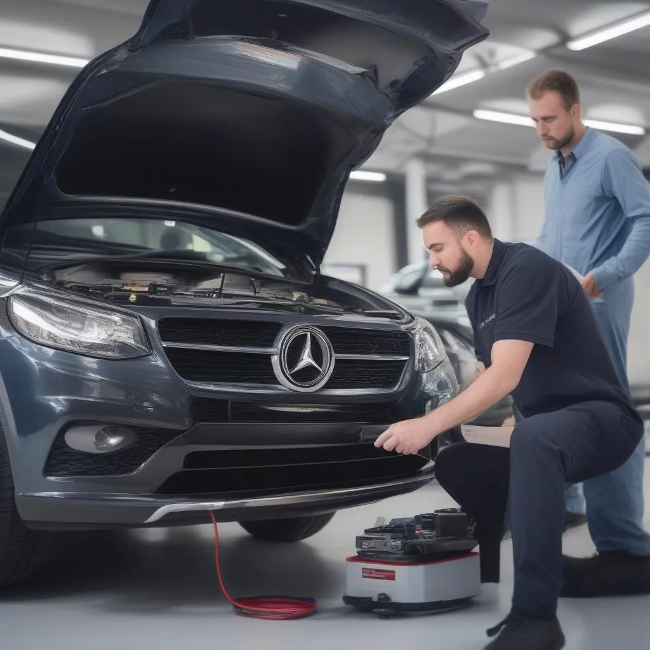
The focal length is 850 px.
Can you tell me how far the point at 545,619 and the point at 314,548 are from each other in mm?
1341

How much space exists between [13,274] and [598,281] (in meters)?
1.62

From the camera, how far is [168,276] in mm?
2875

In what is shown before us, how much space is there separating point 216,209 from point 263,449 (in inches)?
44.5

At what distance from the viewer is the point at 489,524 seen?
7.34ft

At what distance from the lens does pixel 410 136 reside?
285 inches

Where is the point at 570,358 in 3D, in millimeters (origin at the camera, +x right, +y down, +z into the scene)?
(581, 80, 2014)

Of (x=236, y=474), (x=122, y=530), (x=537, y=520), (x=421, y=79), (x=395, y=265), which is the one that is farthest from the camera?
(x=395, y=265)

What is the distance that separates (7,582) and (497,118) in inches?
266

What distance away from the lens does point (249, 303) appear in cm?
225

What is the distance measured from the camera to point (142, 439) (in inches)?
76.5

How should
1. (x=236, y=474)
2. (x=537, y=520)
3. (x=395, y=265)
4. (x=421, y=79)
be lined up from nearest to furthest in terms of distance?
(x=537, y=520), (x=236, y=474), (x=421, y=79), (x=395, y=265)

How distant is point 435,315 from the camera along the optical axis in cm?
419

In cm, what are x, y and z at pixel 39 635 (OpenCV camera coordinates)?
(-62, 67, 184)

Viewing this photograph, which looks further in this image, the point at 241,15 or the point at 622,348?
the point at 622,348

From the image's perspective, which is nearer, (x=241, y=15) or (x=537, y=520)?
(x=537, y=520)

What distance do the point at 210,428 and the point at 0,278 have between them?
2.03ft

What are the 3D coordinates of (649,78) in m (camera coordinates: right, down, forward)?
(2.98, -2.26, 7.81)

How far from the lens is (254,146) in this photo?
281 centimetres

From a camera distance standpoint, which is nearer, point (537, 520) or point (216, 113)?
point (537, 520)

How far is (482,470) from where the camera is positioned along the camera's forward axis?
2.19 m

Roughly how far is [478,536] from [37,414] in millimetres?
1159

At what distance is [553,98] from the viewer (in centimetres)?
267
